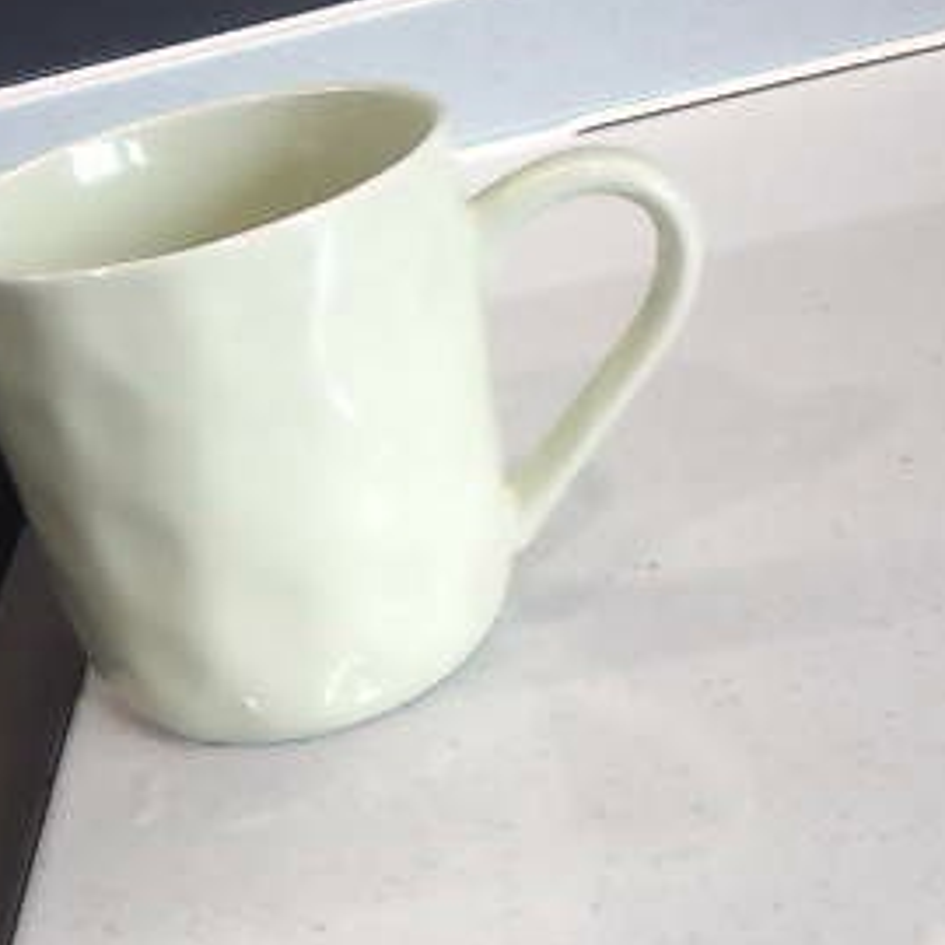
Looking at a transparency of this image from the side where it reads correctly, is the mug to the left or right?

left

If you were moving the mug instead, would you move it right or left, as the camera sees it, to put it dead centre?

right

